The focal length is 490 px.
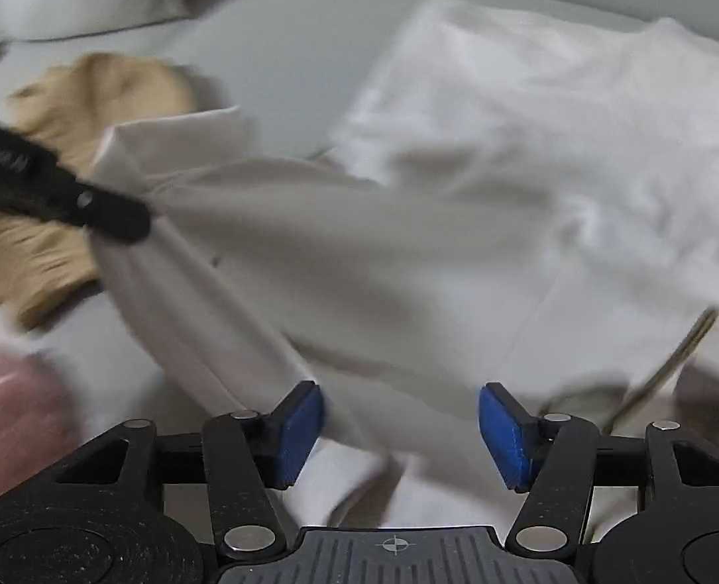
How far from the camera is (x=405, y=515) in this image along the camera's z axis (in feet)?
0.66

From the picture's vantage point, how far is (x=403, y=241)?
10.51 inches

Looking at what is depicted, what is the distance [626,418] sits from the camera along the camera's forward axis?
0.653ft

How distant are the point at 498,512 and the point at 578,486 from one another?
141 millimetres

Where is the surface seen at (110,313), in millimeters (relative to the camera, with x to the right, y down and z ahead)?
(-168, 14, 307)

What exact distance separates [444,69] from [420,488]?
30.5cm

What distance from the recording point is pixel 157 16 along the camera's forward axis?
0.62 metres

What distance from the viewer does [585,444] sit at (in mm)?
81

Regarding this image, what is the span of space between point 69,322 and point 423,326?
24.9cm

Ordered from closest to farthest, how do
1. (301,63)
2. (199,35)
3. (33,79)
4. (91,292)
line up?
(91,292) < (301,63) < (199,35) < (33,79)

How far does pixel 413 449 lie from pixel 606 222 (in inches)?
6.53

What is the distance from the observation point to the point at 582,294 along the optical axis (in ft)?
0.79

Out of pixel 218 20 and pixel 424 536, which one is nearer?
pixel 424 536

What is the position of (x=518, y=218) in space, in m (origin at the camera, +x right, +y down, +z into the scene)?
(0.091, -0.042, 0.274)

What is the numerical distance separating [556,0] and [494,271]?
0.34 metres

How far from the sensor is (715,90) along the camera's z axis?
28.5 cm

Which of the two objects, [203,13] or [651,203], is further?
[203,13]

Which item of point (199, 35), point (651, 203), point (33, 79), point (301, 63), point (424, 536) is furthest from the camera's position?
point (33, 79)

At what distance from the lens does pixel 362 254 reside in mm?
257

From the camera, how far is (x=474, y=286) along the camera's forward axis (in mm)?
257

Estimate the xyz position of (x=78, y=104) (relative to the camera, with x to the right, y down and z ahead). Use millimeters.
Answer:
(-270, -175, 394)

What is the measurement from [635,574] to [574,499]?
18mm

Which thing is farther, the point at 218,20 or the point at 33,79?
the point at 33,79
